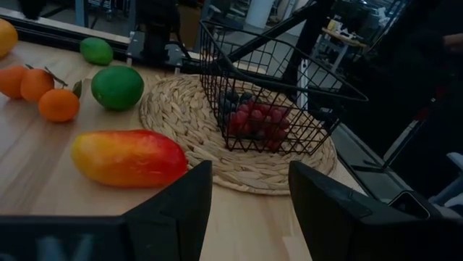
For the mango, the width is six centimetres.
The camera sees the mango at a depth of twenty-four centimetres.
